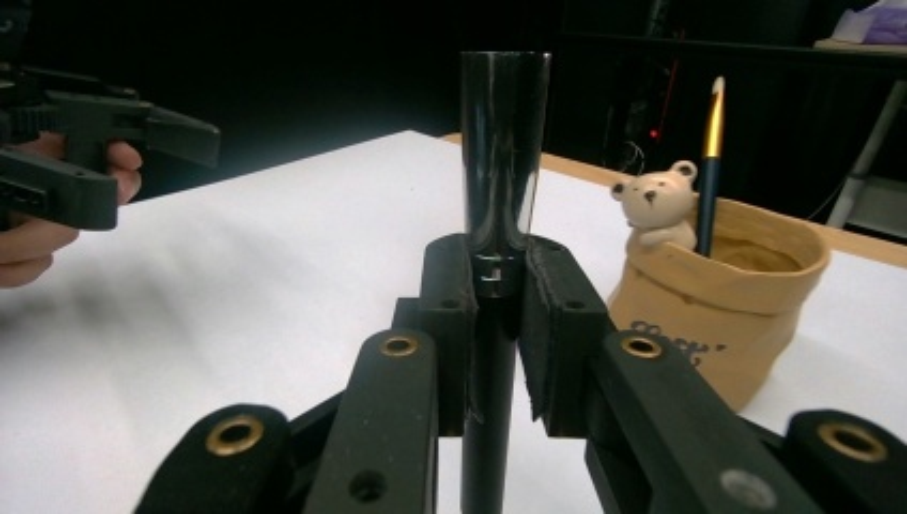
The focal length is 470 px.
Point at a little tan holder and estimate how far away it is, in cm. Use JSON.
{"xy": [719, 303], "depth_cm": 18.5}
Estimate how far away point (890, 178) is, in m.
1.272
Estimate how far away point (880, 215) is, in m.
1.311
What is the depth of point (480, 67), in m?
0.077
